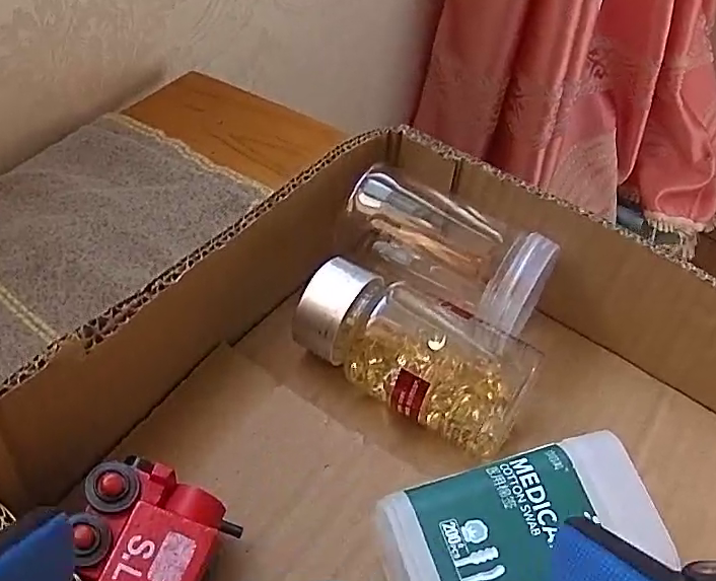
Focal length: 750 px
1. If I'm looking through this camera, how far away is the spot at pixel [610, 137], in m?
Around 1.004 m.
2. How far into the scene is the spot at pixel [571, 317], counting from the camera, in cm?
Around 34.6 cm.
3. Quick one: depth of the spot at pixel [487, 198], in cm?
Around 33.8 cm.
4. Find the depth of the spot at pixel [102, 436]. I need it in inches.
Around 10.4 in.
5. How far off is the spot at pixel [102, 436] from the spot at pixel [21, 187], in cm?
Around 19.5 cm.
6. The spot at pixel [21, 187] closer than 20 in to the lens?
Yes.
